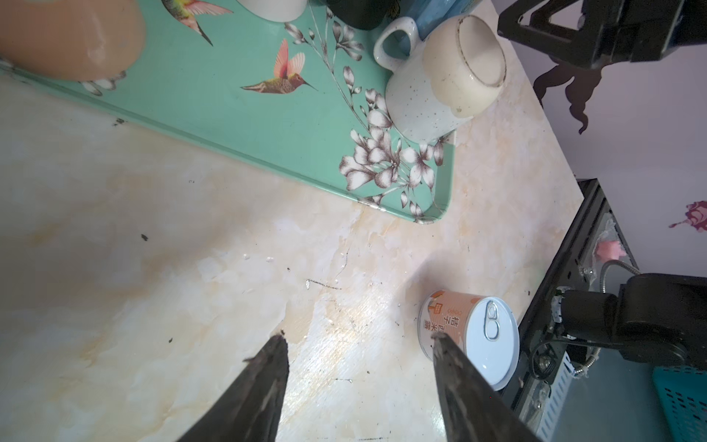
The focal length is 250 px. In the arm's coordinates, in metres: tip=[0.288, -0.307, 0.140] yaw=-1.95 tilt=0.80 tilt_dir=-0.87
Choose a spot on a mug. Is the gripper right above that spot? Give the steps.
Mug: at (447, 81)
Spot straight below the gripper: (287, 307)
Offset right in the picture ~ 0.112 m
Offset up in the picture ~ 0.180 m
Picture right, in the arm's axes = (cos(yaw), sin(yaw)) = (cos(-1.95), sin(-1.95)) = (-0.370, -0.929)
Picture up, in the arm's axes = (-sin(yaw), cos(yaw)) = (0.929, -0.370)
Move = offset right * picture right + offset up * picture up = 0.112 * (-0.370, -0.929) + 0.180 * (0.929, -0.370) = (0.126, -0.171) m
Goal = tip + move = (0.288, -0.307) + (0.126, -0.171) = (0.414, -0.478) m
Distance to move = sqrt(0.126**2 + (-0.171)**2) = 0.212 m
Lined up (within 0.02 m)? 0.212 >= 0.02, so no
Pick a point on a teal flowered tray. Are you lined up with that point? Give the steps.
Teal flowered tray: at (273, 97)
Spot straight below the gripper: (287, 307)
Offset right in the picture ~ -0.025 m
Offset up in the picture ~ 0.173 m
Picture right, in the arm's axes = (cos(yaw), sin(yaw)) = (cos(-1.95), sin(-1.95)) = (-0.370, -0.929)
Picture up, in the arm's axes = (-sin(yaw), cos(yaw)) = (0.929, -0.370)
Move = offset right * picture right + offset up * picture up = -0.025 * (-0.370, -0.929) + 0.173 * (0.929, -0.370) = (0.170, -0.041) m
Goal = tip + move = (0.288, -0.307) + (0.170, -0.041) = (0.458, -0.348) m
Distance to move = sqrt(0.170**2 + (-0.041)**2) = 0.175 m
Lined up (within 0.02 m)? 0.175 >= 0.02, so no
